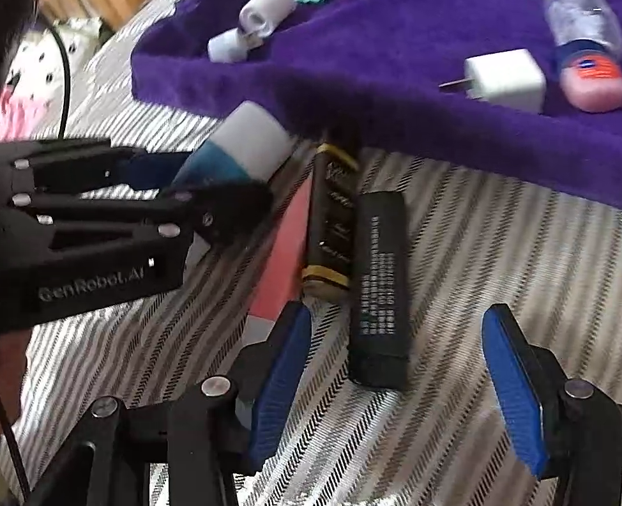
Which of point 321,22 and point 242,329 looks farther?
point 321,22

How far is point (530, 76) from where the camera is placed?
0.444 feet

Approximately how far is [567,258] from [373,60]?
0.150 meters

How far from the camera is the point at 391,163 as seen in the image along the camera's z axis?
17.4cm

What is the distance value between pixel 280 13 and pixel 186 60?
0.259 feet

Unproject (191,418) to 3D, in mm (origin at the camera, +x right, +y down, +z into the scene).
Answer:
(-26, 34, 74)

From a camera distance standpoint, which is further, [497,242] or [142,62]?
[142,62]

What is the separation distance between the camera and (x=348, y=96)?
0.156m

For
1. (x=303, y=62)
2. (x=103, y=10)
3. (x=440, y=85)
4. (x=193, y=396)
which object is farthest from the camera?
(x=103, y=10)

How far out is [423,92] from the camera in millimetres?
138

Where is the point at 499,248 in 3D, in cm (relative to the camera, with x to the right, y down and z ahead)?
(7.4, -0.1, 14.2)

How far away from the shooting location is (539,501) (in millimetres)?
98

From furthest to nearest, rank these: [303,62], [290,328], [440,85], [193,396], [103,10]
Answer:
[103,10] > [303,62] > [440,85] > [290,328] > [193,396]

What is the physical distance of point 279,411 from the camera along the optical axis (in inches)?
3.47

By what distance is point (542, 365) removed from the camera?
0.253 ft

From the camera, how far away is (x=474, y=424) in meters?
0.119

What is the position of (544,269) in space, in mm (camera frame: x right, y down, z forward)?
(89, 8, 132)

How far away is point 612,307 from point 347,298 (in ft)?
0.340

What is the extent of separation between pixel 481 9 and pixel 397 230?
0.556ft

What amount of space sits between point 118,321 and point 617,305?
8.93 inches

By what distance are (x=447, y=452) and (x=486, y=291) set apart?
6.2cm

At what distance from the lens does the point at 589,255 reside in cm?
12.6

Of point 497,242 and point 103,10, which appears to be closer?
point 497,242
